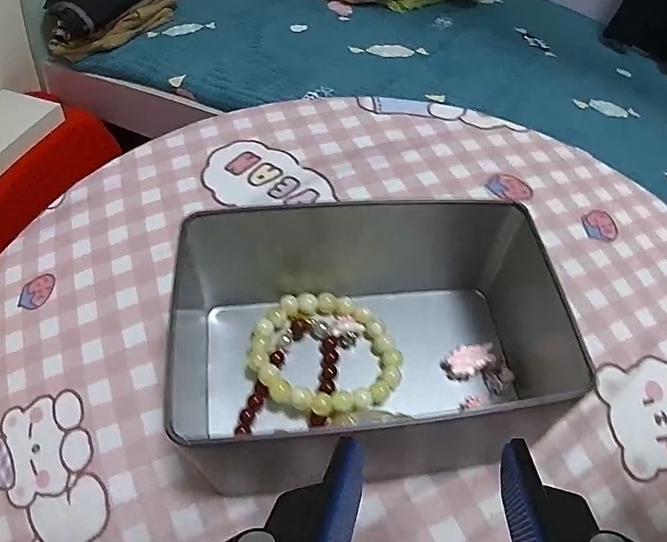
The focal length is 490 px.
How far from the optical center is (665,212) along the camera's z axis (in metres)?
0.309

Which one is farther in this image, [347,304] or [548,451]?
[347,304]

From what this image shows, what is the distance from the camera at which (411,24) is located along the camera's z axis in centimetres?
112.6

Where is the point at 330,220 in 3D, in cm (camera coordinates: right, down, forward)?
(-0.2, -2.1, 20.2)

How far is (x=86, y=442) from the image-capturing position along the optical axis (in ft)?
0.646

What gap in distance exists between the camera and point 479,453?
0.581 feet

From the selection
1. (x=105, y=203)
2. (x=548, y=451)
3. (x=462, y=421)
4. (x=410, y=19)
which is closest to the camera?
(x=462, y=421)

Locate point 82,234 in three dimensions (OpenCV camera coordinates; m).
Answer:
(-0.155, -0.026, 0.273)

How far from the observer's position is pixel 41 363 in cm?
22.0

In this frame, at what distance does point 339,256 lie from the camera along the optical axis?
221 mm

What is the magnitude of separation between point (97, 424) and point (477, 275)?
20.1 centimetres

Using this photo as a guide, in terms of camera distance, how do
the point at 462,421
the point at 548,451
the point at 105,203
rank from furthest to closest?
1. the point at 105,203
2. the point at 548,451
3. the point at 462,421

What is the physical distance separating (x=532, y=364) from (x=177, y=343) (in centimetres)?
14.5

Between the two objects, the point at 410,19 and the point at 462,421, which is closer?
the point at 462,421

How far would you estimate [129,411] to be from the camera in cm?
20.8

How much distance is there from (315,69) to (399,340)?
833 millimetres

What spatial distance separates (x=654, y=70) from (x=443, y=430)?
58.72 inches

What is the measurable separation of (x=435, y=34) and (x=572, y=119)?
41.4 cm

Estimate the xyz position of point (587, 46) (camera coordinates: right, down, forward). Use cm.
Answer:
(68.5, -67.1, 117.3)

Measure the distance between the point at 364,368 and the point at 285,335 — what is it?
4.0 centimetres

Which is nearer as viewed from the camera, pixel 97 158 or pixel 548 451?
pixel 548 451

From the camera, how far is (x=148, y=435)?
201 millimetres

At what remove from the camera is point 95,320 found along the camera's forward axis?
237 millimetres
